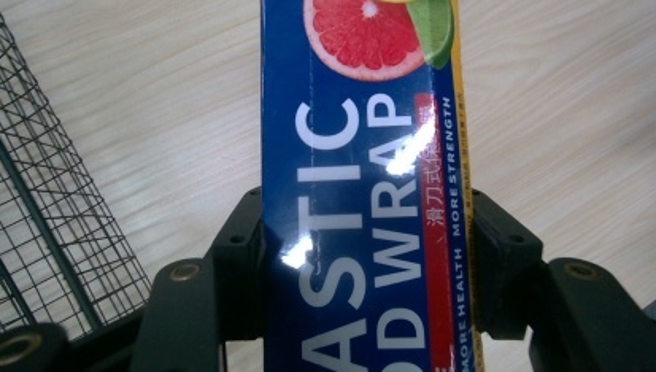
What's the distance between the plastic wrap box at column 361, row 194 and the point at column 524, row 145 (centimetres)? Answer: 28.4 cm
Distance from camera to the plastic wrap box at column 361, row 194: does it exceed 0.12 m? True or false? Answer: false
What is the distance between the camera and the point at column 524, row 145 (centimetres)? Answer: 29.7 cm
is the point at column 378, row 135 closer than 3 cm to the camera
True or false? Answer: false
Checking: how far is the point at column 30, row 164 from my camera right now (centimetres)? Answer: 23.5 cm
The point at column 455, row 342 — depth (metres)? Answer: 0.066 m
